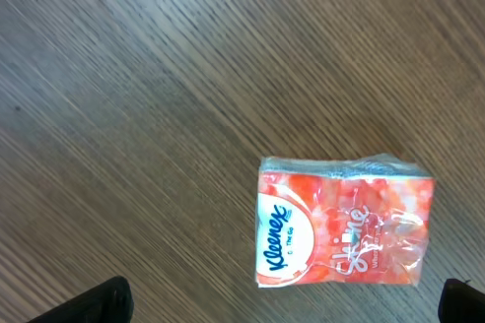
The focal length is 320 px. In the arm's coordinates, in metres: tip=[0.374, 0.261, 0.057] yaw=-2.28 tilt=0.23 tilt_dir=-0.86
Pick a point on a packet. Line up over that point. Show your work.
Packet: pixel (342, 210)
Spot straight below the gripper: (282, 246)
Error right in the picture ≈ 0.023 m
Error up in the picture ≈ 0.015 m
Picture right, in the arm's axes = (cos(yaw), sin(yaw)) = (cos(-2.28), sin(-2.28)) = (-0.651, -0.759)
Picture up, in the arm's axes = (-sin(yaw), cos(yaw)) = (0.759, -0.651)
Move = error right × picture right + error up × picture up = 0.023 × (-0.651, -0.759) + 0.015 × (0.759, -0.651) = (-0.004, -0.027) m
Target = tip + move = (0.374, 0.261) + (-0.004, -0.027) = (0.370, 0.234) m
Distance to move = √((-0.004)² + (-0.027)²) = 0.027 m
Lined up to begin with (within 0.02 m)? 0.027 ≥ 0.02, so no
